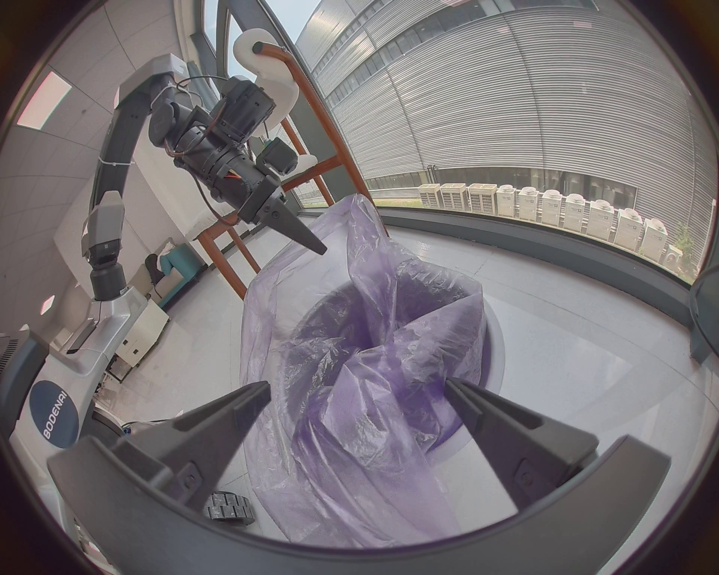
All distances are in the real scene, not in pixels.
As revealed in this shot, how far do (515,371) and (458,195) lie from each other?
1.944 ft

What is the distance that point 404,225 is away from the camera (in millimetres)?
825

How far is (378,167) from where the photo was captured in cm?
84.1

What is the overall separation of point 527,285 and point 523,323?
4.55 inches

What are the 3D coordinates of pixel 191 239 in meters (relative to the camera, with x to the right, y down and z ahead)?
(-0.353, -0.103, 0.326)

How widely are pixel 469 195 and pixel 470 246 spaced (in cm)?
18.7

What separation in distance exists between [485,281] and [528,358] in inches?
8.99

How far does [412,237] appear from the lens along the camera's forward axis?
0.754m

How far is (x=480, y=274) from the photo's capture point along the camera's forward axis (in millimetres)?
474

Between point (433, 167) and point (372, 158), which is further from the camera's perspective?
point (372, 158)

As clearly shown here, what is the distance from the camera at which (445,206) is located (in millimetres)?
688

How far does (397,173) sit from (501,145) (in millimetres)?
469

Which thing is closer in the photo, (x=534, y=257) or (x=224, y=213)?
(x=224, y=213)

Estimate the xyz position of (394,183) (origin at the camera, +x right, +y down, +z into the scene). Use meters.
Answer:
(0.165, -0.483, 0.833)

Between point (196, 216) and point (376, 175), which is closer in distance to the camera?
point (196, 216)

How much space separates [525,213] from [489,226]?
122 millimetres

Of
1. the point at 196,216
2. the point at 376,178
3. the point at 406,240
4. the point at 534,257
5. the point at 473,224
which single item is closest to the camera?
the point at 196,216

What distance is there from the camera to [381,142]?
0.711 meters

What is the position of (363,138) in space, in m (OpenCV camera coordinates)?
(0.021, -0.698, 0.773)

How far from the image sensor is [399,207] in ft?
3.005

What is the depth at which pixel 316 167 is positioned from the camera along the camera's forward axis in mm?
449

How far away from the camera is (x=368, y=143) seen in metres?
0.770

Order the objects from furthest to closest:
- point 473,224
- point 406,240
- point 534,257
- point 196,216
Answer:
point 406,240, point 473,224, point 534,257, point 196,216
